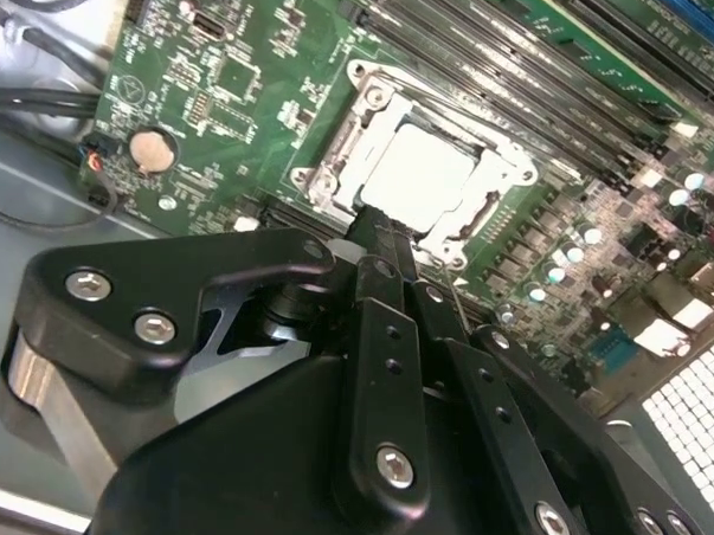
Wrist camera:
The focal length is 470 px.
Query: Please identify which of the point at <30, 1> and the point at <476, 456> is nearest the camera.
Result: the point at <476, 456>
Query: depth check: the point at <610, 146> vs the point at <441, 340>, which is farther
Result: the point at <610, 146>
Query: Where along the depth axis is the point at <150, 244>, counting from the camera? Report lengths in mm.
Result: 83 mm
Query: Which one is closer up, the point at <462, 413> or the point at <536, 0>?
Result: the point at <462, 413>
